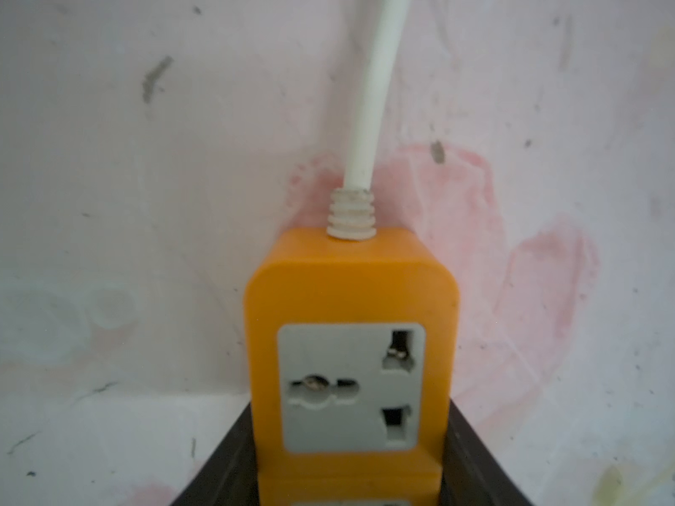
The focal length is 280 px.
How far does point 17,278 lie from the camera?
0.092 meters

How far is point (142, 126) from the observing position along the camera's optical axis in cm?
7.9

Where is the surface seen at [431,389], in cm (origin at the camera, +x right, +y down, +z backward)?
(2.3, 3.0, -6.7)

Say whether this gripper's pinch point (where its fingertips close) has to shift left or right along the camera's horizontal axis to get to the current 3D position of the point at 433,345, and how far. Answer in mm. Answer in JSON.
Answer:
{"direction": "right", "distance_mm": 18}

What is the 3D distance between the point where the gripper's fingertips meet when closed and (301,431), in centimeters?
3.0

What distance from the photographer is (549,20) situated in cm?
7.0

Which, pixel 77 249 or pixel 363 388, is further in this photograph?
pixel 77 249

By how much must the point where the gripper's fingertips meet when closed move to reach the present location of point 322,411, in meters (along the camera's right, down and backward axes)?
(-0.007, -0.013, 0.027)

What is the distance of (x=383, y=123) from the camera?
3.09 inches

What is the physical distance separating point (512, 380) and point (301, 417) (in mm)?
78

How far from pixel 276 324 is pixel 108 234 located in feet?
0.208

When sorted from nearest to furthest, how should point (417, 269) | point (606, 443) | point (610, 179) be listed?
1. point (417, 269)
2. point (610, 179)
3. point (606, 443)

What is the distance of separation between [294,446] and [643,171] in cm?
12.2

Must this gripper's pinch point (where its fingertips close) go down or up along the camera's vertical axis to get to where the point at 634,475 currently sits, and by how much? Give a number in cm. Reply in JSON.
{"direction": "down", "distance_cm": 3.4}

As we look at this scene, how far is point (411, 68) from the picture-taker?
7.5 cm

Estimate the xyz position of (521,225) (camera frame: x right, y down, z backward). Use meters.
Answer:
(0.057, -0.008, -0.086)

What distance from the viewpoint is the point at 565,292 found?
0.092m

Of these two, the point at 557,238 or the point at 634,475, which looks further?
the point at 634,475

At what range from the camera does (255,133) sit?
80 millimetres

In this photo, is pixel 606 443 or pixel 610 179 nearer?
pixel 610 179

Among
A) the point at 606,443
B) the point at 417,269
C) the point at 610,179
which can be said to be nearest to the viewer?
the point at 417,269

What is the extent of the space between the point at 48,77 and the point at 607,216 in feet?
0.535

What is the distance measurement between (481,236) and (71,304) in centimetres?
13.2

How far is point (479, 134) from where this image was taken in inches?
3.09

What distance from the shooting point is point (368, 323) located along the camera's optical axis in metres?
0.063

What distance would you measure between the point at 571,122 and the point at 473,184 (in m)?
0.030

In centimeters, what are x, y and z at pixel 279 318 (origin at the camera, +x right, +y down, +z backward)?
(-1.3, 1.4, -6.4)
